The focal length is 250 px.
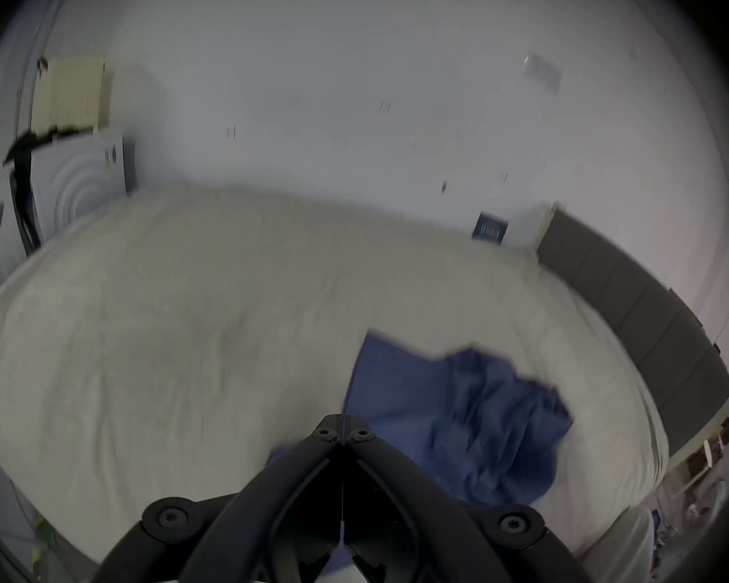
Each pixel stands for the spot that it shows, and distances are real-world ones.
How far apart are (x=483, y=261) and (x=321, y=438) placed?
868 millimetres

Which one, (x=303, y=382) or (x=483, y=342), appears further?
(x=483, y=342)

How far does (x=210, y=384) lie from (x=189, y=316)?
13.5cm

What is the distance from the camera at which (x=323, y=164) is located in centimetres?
98.5

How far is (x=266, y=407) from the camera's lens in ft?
0.827

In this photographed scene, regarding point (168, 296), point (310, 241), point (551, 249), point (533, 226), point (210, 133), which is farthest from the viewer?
point (533, 226)

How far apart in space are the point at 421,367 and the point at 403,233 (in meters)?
0.573

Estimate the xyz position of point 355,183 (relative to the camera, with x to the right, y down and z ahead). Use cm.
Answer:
(-3.5, -47.7, 103.6)

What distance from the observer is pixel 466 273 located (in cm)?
68.5

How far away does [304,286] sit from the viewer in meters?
0.456

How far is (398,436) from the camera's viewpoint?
0.262m

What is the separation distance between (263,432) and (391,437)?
0.147 meters

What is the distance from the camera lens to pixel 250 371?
285 millimetres

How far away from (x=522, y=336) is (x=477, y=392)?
28.2 centimetres

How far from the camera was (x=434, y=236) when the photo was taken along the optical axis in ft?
2.971

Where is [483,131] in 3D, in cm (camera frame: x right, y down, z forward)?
(53.4, -71.2, 88.9)

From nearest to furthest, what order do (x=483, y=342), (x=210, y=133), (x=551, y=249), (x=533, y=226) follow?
(x=483, y=342) < (x=210, y=133) < (x=551, y=249) < (x=533, y=226)

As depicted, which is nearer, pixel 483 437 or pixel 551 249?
pixel 483 437

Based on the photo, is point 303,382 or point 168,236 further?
point 168,236

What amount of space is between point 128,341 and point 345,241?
549 mm

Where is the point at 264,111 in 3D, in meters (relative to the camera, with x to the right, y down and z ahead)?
(-0.405, -0.777, 0.833)

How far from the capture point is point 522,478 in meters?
0.207

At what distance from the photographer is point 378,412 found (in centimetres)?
28.7
